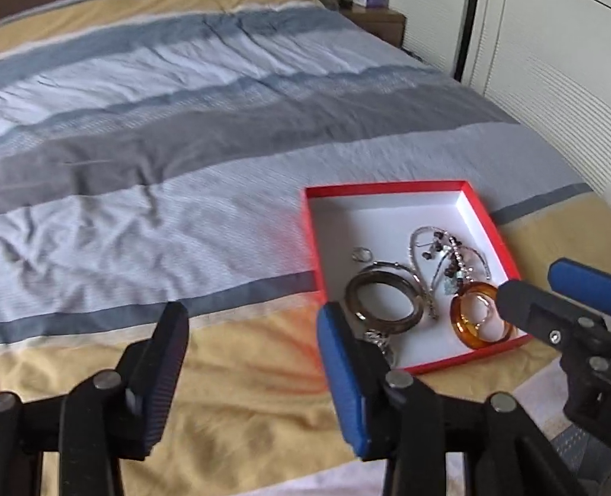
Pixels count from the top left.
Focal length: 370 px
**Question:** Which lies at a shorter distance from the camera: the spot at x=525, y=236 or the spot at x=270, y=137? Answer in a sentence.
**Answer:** Depth-wise, of the spot at x=525, y=236 and the spot at x=270, y=137, the nearer is the spot at x=525, y=236.

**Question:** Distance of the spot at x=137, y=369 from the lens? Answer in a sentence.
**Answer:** The photo places the spot at x=137, y=369 at a depth of 8.2 centimetres.

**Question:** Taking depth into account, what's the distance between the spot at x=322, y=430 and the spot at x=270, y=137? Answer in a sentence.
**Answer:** Going straight from the spot at x=322, y=430 to the spot at x=270, y=137 covers 37.5 centimetres.

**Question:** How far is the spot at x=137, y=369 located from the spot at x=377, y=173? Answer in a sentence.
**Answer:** Between the spot at x=137, y=369 and the spot at x=377, y=173, the distance is 41.0 centimetres.

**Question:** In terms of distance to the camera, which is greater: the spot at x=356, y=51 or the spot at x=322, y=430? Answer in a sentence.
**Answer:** Of the spot at x=356, y=51 and the spot at x=322, y=430, the camera is farther from the spot at x=356, y=51.

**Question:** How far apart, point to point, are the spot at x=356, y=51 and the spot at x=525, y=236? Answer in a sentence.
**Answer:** The 3D distance between the spot at x=356, y=51 and the spot at x=525, y=236 comes to 61.5 centimetres.

